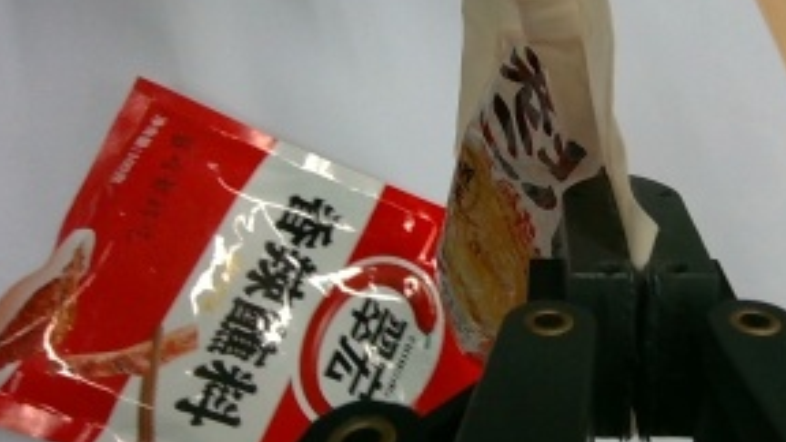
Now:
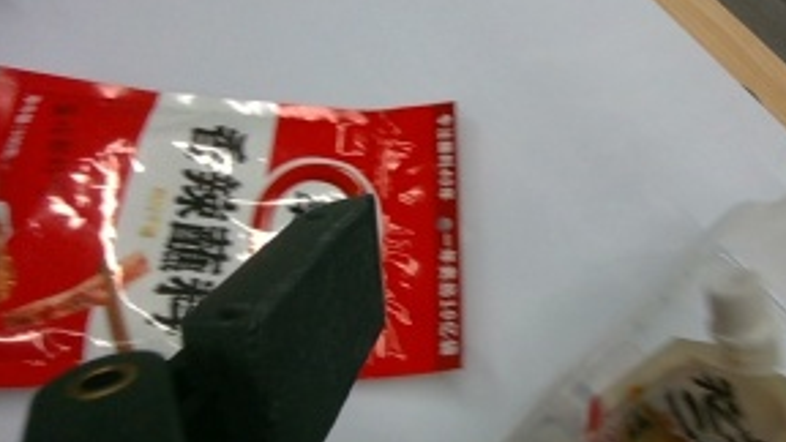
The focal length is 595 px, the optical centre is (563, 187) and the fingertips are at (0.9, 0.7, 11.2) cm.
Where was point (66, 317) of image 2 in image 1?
[105, 378]
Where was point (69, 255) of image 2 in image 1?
[130, 310]
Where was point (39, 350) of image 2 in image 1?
[74, 404]
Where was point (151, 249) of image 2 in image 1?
[206, 324]
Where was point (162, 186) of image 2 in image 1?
[240, 255]
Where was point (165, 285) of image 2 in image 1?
[205, 367]
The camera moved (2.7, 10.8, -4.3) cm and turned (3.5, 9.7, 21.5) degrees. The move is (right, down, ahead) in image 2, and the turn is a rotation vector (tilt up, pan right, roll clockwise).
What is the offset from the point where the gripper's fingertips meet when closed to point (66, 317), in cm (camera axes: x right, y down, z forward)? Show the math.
Same point in image 1: (105, 378)
Lens distortion: small
With the camera's turn undone = (105, 378) rotated by (-3.5, -9.7, -21.5) degrees = (39, 658)
Shift in y = 658 - 317 = 341 px
Pixels from centre = 658 - 187 = 471 px
Depth = (focal length × move down - pixels from centre × move ahead) / shift = (595 × 10.8 - 471 × (-4.3)) / 341 = (6426 - (-2025.3)) / 341 = 8451.3 / 341 = 24.8 cm
Right of the camera ≈ -21.0 cm
Down from the camera ≈ 5.5 cm
From the fingertips = (right, down, depth) - fingertips = (-21.0, 5.5, 24.8) - (0.9, 0.7, 11.2) = (-21.9, 4.8, 13.6) cm
If I closed now, would that point be between the fingertips? no
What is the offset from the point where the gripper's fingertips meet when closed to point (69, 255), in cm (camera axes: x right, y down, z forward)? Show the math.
Same point in image 1: (130, 310)
Lens distortion: small
With the camera's turn undone = (130, 310) rotated by (-3.5, -9.7, -21.5) degrees = (43, 568)
Shift in y = 568 - 255 = 313 px
Pixels from centre = 568 - 187 = 381 px
Depth = (focal length × move down - pixels from centre × move ahead) / shift = (595 × 10.8 - 381 × (-4.3)) / 313 = (6426 - (-1638.3)) / 313 = 8064.3 / 313 = 25.8 cm
Right of the camera ≈ -21.7 cm
Down from the camera ≈ 3.0 cm
From the fingertips = (right, down, depth) - fingertips = (-21.7, 3.0, 25.8) - (0.9, 0.7, 11.2) = (-22.6, 2.3, 14.6) cm
If I closed now, would that point be between the fingertips? no
